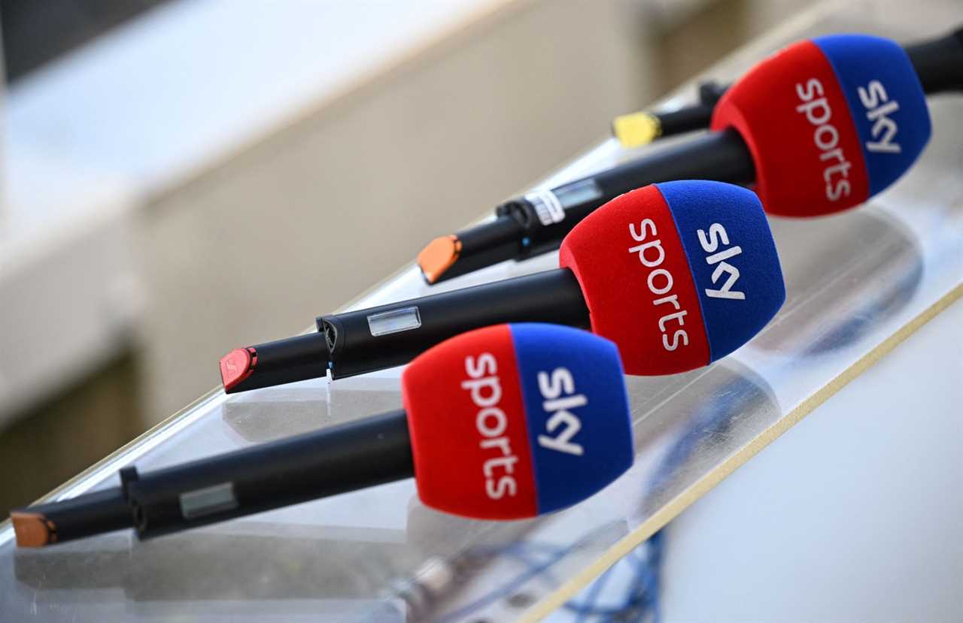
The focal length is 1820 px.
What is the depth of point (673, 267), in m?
0.879
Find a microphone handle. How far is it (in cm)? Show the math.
Location: (590, 195)
Endpoints: (440, 276), (743, 143)
Size in pixels = sqrt((743 - 440)^2 + (276 - 143)^2) = 331 px
True size ≈ 18.1 cm
Distance = focal length * true size / size in pixels = 1820 * 18.1 / 331 = 99.5 cm
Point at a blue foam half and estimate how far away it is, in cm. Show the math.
Location: (590, 415)
Endpoints: (561, 327), (587, 496)
Size in pixels = sqrt((587 - 561)^2 + (496 - 327)^2) = 171 px
True size ≈ 7.8 cm
Distance = focal length * true size / size in pixels = 1820 * 7.8 / 171 = 83.0 cm
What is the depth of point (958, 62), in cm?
108.9
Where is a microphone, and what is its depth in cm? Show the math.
Location: (444, 440)
Endpoints: (16, 530), (627, 396)
Size in pixels = sqrt((627 - 16)^2 + (530 - 396)^2) = 626 px
True size ≈ 28.7 cm
Distance = focal length * true size / size in pixels = 1820 * 28.7 / 626 = 83.4 cm
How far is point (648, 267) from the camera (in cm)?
88.2
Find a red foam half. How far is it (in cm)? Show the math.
Location: (638, 285)
Endpoints: (607, 205), (674, 372)
Size in pixels = sqrt((674 - 607)^2 + (372 - 205)^2) = 180 px
True size ≈ 8.8 cm
Distance = focal length * true size / size in pixels = 1820 * 8.8 / 180 = 89.0 cm
